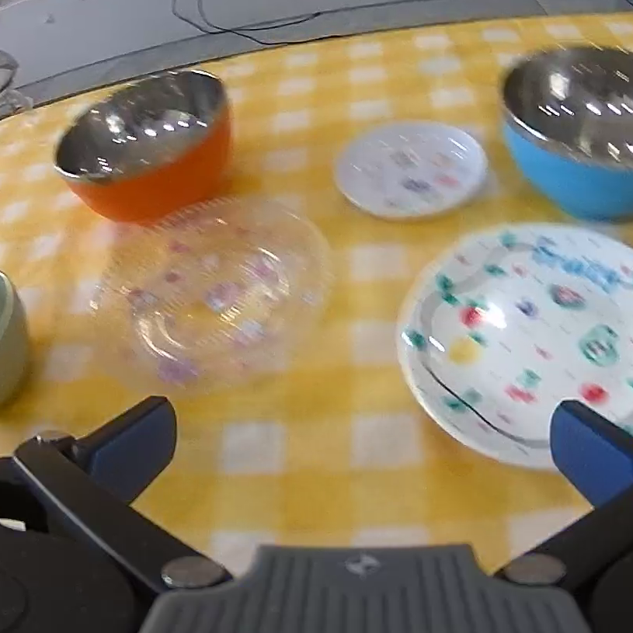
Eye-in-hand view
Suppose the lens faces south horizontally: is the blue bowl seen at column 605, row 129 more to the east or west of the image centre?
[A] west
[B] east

[A] west

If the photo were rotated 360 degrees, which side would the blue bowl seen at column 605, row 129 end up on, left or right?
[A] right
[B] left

[A] right

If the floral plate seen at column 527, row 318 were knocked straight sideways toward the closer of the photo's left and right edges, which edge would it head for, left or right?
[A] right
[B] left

[A] right

